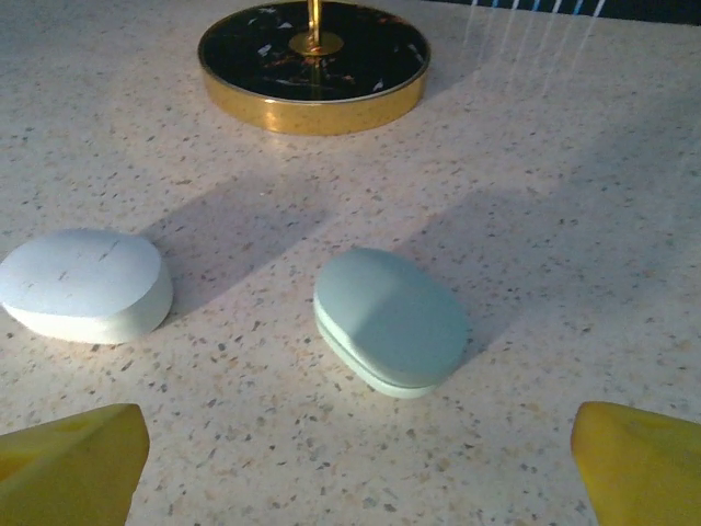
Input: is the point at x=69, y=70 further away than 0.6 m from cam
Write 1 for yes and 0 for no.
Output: 0
